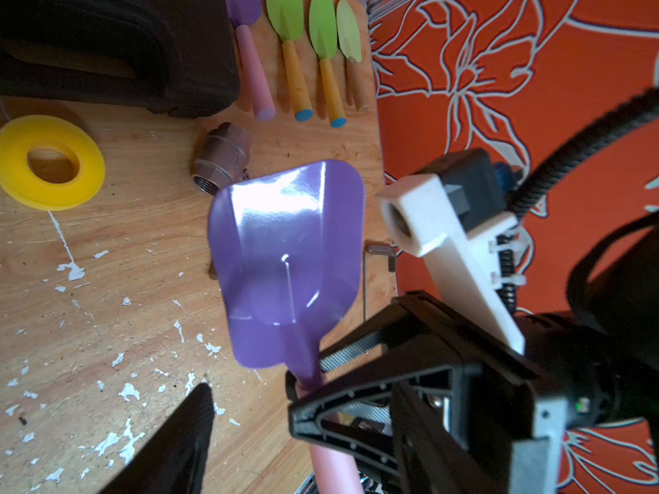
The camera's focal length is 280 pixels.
which way in the cam pic up or down so the jaws face the purple-bladed shovel at (263, 100)
Up.
How much approach distance remains between the fingertips and the purple-bladed shovel at (263, 100) in cm?
About 28.4cm.
Is the purple-bladed shovel at (263, 100) leftwards compared to the claw? Yes or no?
Yes.
